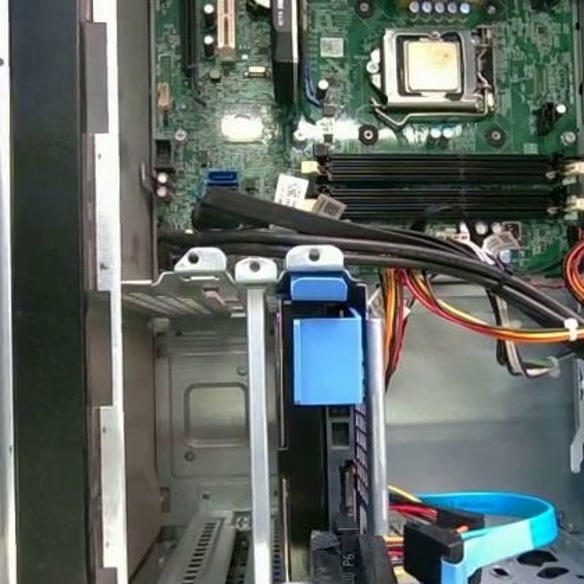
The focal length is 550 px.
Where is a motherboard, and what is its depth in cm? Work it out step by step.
Location: (403, 110)
Edge pixels: (155, 135), (577, 135)
Apparent size = 577 - 155 = 422 px
Actual size ≈ 24.3 cm
Distance from the camera = focal length · actual size / apparent size = 550 · 24.3 / 422 = 31.7 cm
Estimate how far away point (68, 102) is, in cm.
14.6
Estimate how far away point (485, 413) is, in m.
0.330
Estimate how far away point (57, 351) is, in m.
0.144
